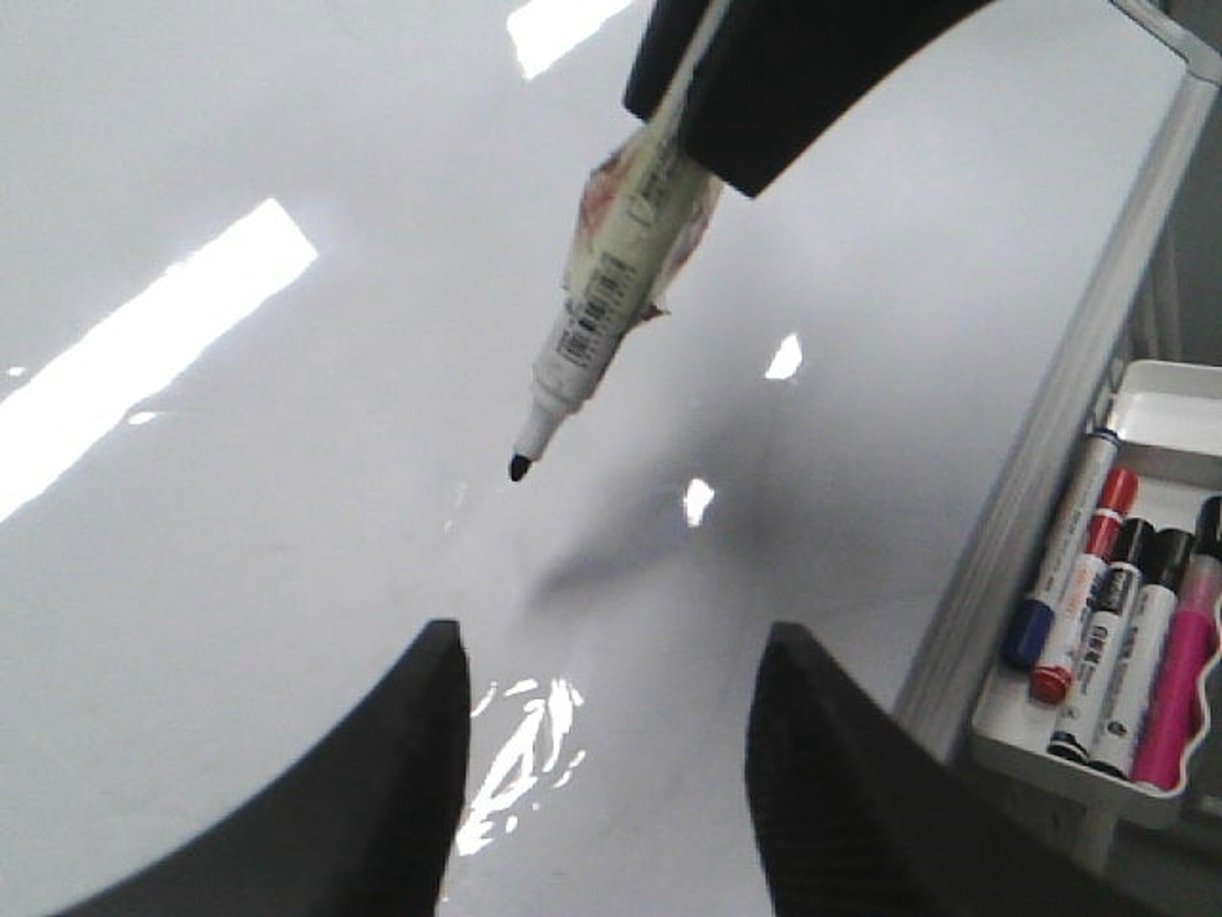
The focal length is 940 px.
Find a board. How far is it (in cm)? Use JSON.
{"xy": [231, 575], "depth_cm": 21.5}
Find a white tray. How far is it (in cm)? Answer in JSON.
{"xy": [1169, 392], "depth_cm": 57.6}
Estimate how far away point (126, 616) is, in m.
0.204
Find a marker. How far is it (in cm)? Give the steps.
Position in the image: (611, 308)
Endpoints: (580, 219), (679, 269)
Span in the image = √((679 - 580)² + (269 - 219)²) = 111 px
True span ≈ 2.2 cm
Distance = focal length · true span / span in the image = 940 · 2.2 / 111 = 18.6 cm
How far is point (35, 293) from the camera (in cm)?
22.6
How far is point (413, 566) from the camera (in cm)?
23.0
